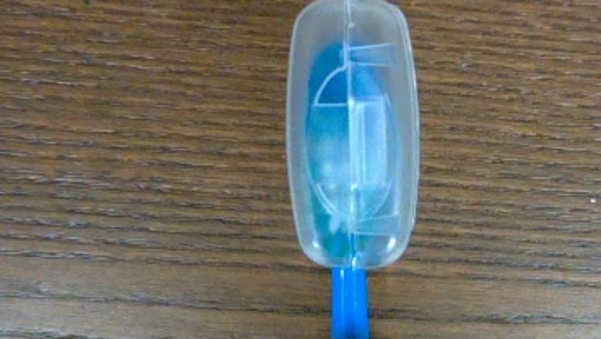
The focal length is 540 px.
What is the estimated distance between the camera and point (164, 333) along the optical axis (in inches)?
3.88

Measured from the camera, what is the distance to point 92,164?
99 millimetres

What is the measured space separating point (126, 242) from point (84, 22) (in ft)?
0.125

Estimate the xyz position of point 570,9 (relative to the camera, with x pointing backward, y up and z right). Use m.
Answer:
(-0.088, 0.027, 0.045)

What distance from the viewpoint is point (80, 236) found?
0.326 feet

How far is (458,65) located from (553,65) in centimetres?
1.6

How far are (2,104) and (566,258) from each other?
10.2 centimetres

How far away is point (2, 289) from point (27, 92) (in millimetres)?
35

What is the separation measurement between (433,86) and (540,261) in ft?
0.118

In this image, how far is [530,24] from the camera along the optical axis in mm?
89

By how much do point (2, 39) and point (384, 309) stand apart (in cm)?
8.0

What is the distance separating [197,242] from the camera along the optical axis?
0.097 metres

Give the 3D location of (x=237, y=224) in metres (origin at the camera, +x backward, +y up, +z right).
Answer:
(-0.096, -0.010, -0.011)

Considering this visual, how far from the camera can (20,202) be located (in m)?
0.100

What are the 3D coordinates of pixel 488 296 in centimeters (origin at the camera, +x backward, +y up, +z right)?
(-9.2, -2.2, 3.3)

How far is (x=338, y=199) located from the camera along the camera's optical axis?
0.074 meters

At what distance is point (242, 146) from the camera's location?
95 mm

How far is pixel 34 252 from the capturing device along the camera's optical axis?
101 mm
